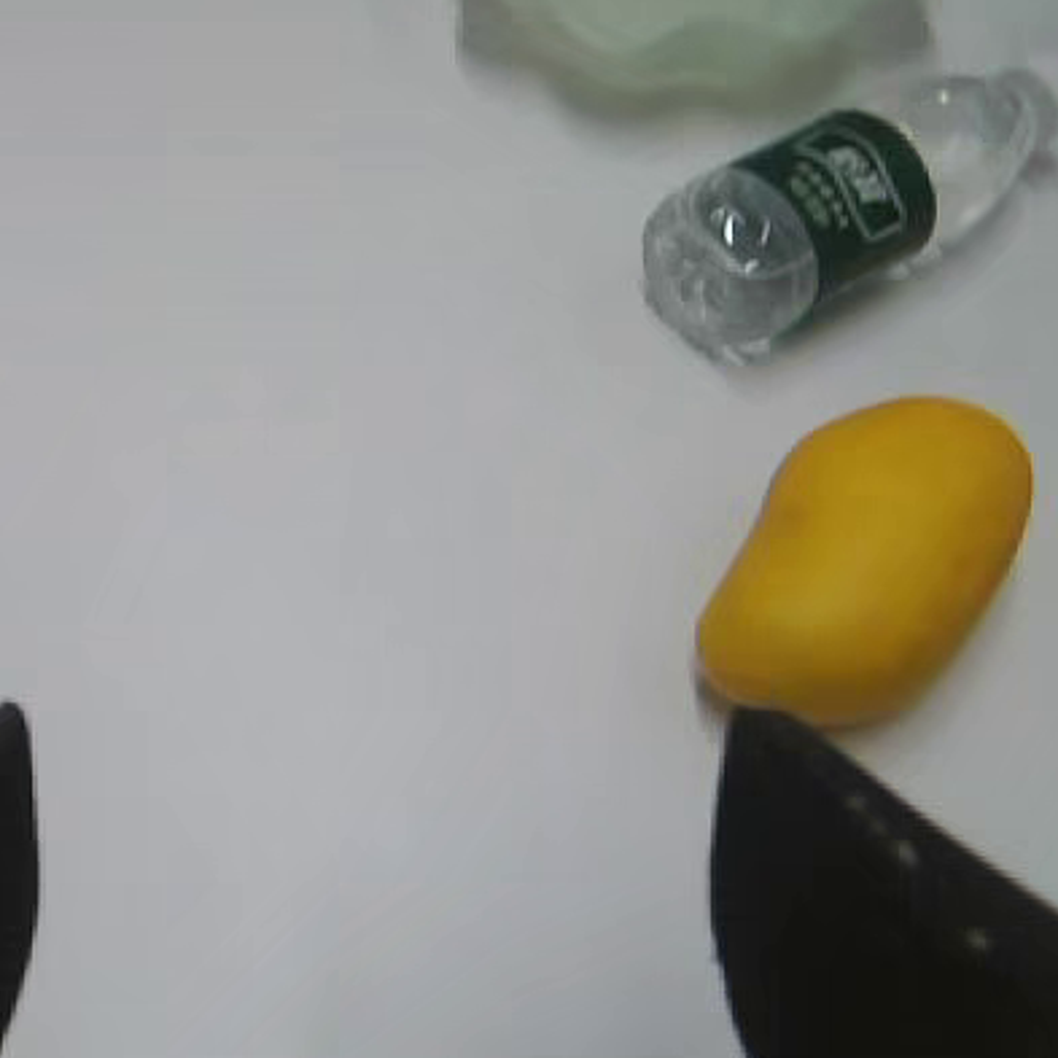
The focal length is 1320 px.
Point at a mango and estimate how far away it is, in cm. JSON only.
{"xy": [881, 547], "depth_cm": 34.1}
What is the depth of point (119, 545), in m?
0.411
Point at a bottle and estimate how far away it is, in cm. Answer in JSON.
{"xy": [862, 192], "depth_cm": 41.9}
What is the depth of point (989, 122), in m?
0.444
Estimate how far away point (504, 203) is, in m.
0.502
